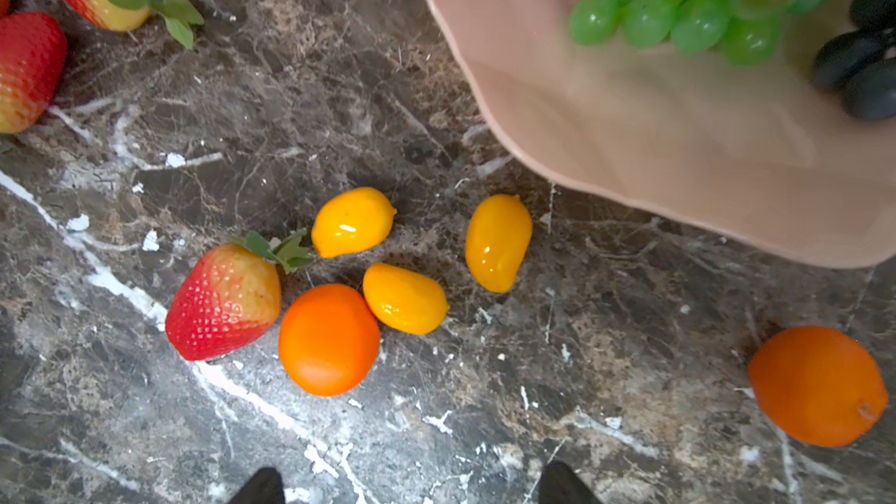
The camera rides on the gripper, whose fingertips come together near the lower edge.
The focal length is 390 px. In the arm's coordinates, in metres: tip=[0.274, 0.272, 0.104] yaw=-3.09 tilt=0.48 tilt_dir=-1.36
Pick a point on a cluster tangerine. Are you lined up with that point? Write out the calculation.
Cluster tangerine: pixel (328, 340)
Where the gripper would land: (424, 375)
Error right in the picture: about -0.037 m
Error up in the picture: about 0.021 m
Picture right, in the arm's axes = (cos(yaw), sin(yaw)) = (cos(-3.09), sin(-3.09)) = (-0.999, -0.052)
Picture up, in the arm's axes = (-sin(yaw), cos(yaw)) = (0.052, -0.999)
Move = error right * picture right + error up * picture up = -0.037 * (-0.999, -0.052) + 0.021 * (0.052, -0.999) = (0.038, -0.019) m
New position = tip + move = (0.274, 0.272) + (0.038, -0.019) = (0.312, 0.253) m
Distance to move = sqrt(0.038^2 + (-0.019)^2) = 0.042 m
Lined up (within 0.02 m)? 0.042 >= 0.02, so no
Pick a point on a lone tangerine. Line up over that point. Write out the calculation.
Lone tangerine: pixel (818, 385)
Where the gripper would land: (424, 375)
Error right in the picture: about 0.153 m
Error up in the picture: about 0.006 m (measured parallel to the ground, though from here the point appears below the landing spot)
Picture right, in the arm's axes = (cos(yaw), sin(yaw)) = (cos(-3.09), sin(-3.09)) = (-0.999, -0.052)
Picture up, in the arm's axes = (-sin(yaw), cos(yaw)) = (0.052, -0.999)
Move = error right * picture right + error up * picture up = 0.153 * (-0.999, -0.052) + 0.006 * (0.052, -0.999) = (-0.153, -0.014) m
New position = tip + move = (0.274, 0.272) + (-0.153, -0.014) = (0.121, 0.258) m
Distance to move = sqrt((-0.153)^2 + (-0.014)^2) = 0.154 m
Lined up before moving (within 0.02 m)? 0.154 >= 0.02, so no
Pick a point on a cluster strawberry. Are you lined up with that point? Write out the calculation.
Cluster strawberry: pixel (226, 304)
Where the gripper would land: (424, 375)
Error right in the picture: about -0.079 m
Error up in the picture: about 0.035 m
Picture right, in the arm's axes = (cos(yaw), sin(yaw)) = (cos(-3.09), sin(-3.09)) = (-0.999, -0.052)
Picture up, in the arm's axes = (-sin(yaw), cos(yaw)) = (0.052, -0.999)
Move = error right * picture right + error up * picture up = -0.079 * (-0.999, -0.052) + 0.035 * (0.052, -0.999) = (0.081, -0.031) m
New position = tip + move = (0.274, 0.272) + (0.081, -0.031) = (0.355, 0.241) m
Distance to move = sqrt(0.081^2 + (-0.031)^2) = 0.087 m
Lined up (within 0.02 m)? 0.087 >= 0.02, so no
